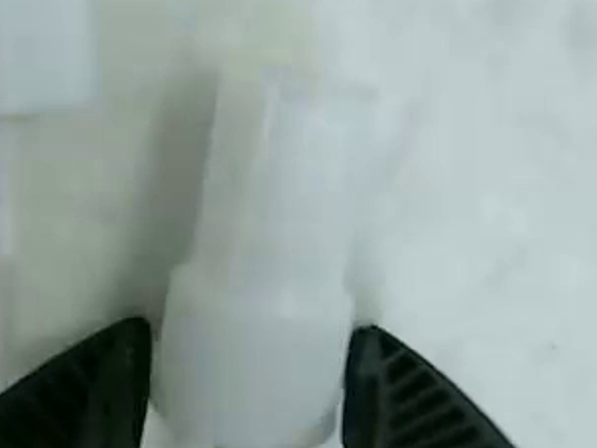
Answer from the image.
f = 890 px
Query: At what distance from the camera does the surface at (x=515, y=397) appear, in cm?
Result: Approx. 15.4 centimeters
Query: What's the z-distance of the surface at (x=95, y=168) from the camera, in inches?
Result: Approx. 5.3 inches
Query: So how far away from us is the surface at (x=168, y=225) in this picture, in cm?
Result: Approx. 13.8 centimeters
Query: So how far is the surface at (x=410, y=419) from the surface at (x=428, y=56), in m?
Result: Approx. 0.055 meters
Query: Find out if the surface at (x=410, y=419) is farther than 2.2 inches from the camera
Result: Yes
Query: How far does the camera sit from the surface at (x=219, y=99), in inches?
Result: Approx. 5.1 inches
